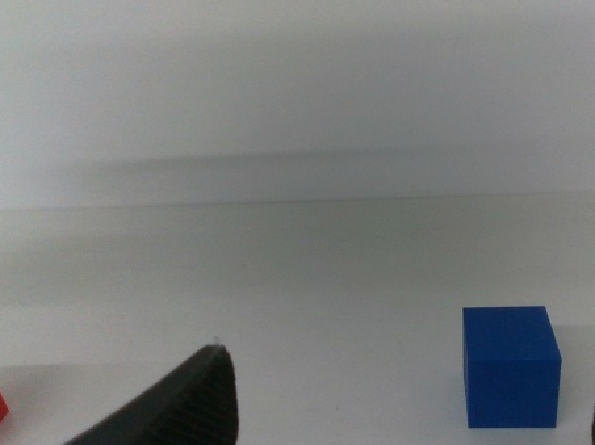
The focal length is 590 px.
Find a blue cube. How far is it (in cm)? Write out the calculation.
Position in the image: (511, 352)
Edge pixels: (512, 307), (512, 427)
Span in pixels = 427 − 307 = 120 px
Physical span ≈ 6.9 cm
Distance = focal length × physical span ÷ span in pixels = 590 × 6.9 ÷ 120 = 33.9 cm
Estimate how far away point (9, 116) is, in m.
0.638
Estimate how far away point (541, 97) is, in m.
0.604
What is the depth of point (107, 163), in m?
0.658
